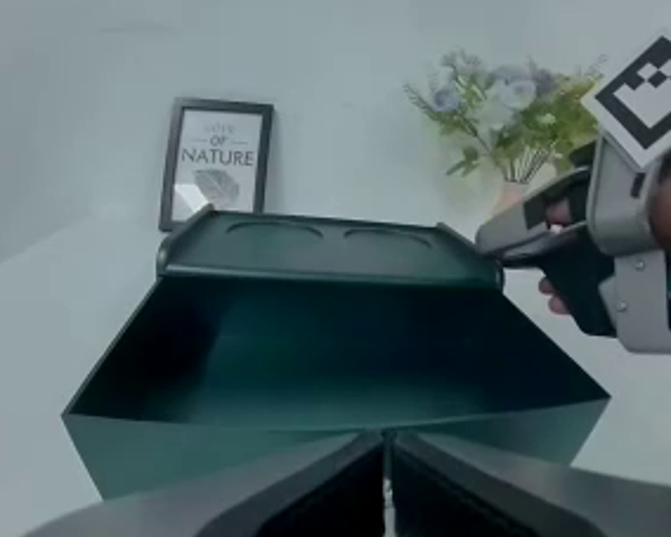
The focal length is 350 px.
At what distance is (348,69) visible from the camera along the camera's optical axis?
20.52 inches

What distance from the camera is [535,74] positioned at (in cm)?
37.7

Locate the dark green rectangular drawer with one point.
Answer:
(322,356)

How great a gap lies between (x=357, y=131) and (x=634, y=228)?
48.7 cm

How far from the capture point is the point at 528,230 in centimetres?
19.8

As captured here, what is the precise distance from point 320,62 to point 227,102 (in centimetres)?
15.6

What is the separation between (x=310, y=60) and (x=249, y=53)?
0.315 feet

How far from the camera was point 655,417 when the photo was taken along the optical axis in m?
0.34

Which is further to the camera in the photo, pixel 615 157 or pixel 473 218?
pixel 473 218

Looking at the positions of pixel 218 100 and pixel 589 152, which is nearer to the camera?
pixel 589 152

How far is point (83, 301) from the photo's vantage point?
1.016 feet

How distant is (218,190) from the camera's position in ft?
1.70

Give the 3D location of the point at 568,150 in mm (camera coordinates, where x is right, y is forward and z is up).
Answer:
(340, 442, 175)

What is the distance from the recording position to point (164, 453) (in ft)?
0.42

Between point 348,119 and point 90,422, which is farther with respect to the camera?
point 348,119

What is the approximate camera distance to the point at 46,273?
0.34 meters

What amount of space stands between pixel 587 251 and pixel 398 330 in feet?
0.46

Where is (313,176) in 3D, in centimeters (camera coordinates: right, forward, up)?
(-3.8, 57.4, 15.1)
